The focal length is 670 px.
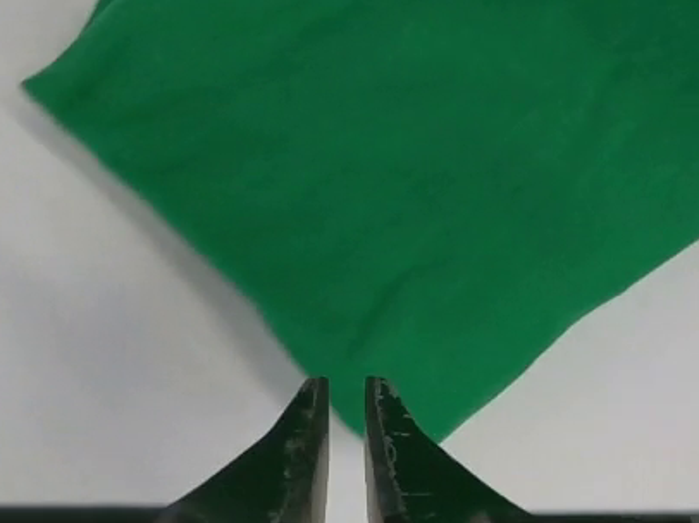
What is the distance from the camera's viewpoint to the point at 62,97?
0.242 meters

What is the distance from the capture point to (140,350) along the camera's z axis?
0.841ft

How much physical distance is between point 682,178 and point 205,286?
18.6 cm

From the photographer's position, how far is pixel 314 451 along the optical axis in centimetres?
10.0

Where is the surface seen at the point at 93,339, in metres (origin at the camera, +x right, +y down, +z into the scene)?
(-0.098, 0.030, 0.256)

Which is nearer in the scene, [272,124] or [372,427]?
[372,427]

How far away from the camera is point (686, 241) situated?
255 mm

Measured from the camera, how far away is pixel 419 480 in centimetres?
8.7

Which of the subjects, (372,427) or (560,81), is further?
(560,81)

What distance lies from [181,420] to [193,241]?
70 millimetres

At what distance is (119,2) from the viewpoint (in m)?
0.240

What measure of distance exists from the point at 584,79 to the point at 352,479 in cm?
17.6

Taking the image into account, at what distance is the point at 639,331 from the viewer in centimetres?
26.6

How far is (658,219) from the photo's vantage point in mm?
256

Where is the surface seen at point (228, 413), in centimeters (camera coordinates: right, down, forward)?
(-4.7, 5.9, 25.7)

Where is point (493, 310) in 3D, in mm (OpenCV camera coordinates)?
(55, 19, 255)

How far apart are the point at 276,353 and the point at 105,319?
2.61 inches

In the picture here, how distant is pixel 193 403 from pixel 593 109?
18.9 cm

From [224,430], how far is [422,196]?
11.8 centimetres

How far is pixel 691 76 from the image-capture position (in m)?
0.258

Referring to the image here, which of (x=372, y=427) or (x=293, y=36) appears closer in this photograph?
(x=372, y=427)
